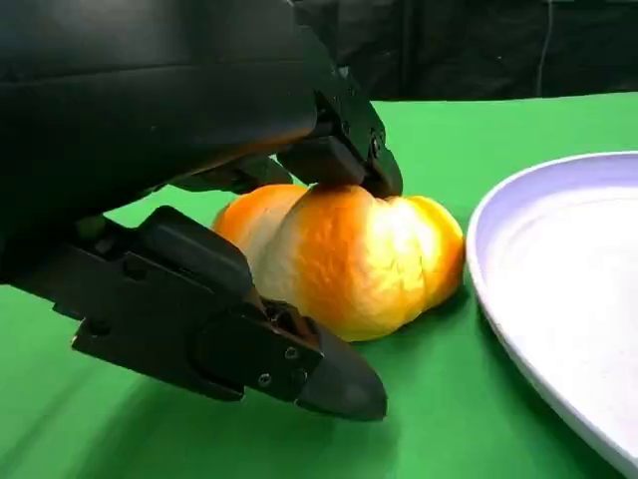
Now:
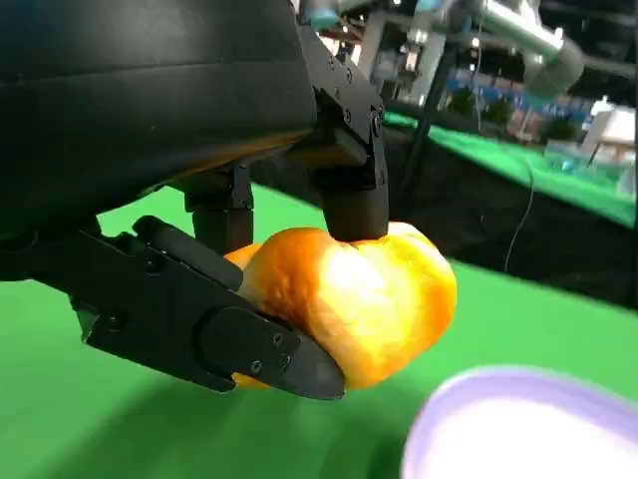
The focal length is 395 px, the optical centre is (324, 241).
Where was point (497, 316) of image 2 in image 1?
[540, 135]
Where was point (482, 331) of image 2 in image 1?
[527, 152]
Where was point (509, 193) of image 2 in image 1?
[525, 16]
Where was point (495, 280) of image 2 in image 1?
[530, 105]
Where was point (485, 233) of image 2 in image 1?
[509, 72]
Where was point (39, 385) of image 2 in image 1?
hidden
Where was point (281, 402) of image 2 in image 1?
hidden
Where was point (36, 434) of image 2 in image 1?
hidden
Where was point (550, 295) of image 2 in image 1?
[595, 100]
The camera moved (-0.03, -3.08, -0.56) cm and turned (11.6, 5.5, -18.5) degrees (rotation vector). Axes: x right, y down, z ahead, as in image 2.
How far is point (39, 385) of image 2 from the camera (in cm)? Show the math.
Same point in image 1: hidden, so can't triangulate
Estimated depth ~ 16.3 cm
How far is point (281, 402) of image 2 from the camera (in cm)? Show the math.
Same point in image 1: hidden, so can't triangulate
Estimated depth ~ 18.6 cm
